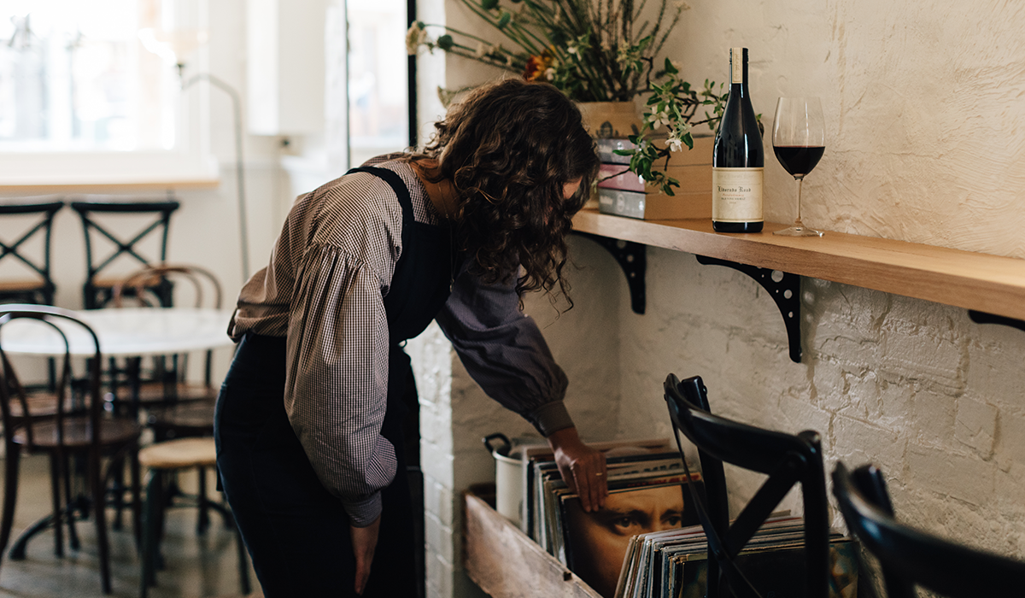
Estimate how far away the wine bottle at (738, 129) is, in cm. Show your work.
Opposite edges: (737, 47), (737, 232)
Physical span: about 28.9 cm
Span in the image = 232 - 47 = 185 px
Focal length: about 890 px
Depth = focal length * physical span / span in the image = 890 * 28.9 / 185 = 139.0 cm
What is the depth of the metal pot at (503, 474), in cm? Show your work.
Opposite edges: (498, 433), (517, 527)
Physical span: about 21.1 cm
Span in the image = sqrt((517 - 498)^2 + (527 - 433)^2) = 96 px
Depth = focal length * physical span / span in the image = 890 * 21.1 / 96 = 195.6 cm
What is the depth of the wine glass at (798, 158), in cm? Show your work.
Opposite edges: (798, 97), (798, 236)
Physical span: about 20.5 cm
Span in the image = 236 - 97 = 139 px
Depth = focal length * physical span / span in the image = 890 * 20.5 / 139 = 131.3 cm
